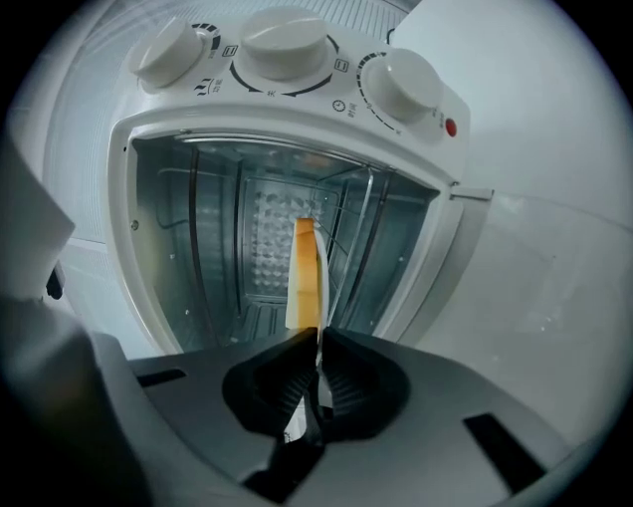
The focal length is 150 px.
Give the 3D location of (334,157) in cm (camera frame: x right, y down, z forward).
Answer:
(1.2, -6.0, 8.5)

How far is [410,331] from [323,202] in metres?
0.275

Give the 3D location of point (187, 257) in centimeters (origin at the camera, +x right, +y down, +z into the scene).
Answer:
(-13.7, 0.4, 13.1)

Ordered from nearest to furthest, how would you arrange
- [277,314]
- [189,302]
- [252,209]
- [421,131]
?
[421,131], [189,302], [252,209], [277,314]

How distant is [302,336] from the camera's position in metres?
0.087

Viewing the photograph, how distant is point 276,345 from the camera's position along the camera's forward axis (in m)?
0.071

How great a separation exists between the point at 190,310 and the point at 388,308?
21.8 centimetres

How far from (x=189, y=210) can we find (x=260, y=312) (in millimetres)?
302

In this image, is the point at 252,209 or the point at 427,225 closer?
the point at 427,225

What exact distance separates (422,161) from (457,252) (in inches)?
2.75

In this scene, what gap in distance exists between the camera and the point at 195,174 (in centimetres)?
10.8

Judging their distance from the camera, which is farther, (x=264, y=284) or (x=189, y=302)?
(x=264, y=284)

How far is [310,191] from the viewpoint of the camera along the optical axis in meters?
0.302

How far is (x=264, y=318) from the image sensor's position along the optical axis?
1.119 feet

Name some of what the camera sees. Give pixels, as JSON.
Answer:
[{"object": "white plate", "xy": [323, 291]}, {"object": "cream microwave oven", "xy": [228, 218]}, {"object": "open door", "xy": [555, 289]}]

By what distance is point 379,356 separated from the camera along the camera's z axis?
0.197ft

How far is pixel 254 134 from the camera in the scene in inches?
2.57

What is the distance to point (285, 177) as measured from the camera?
0.922 feet
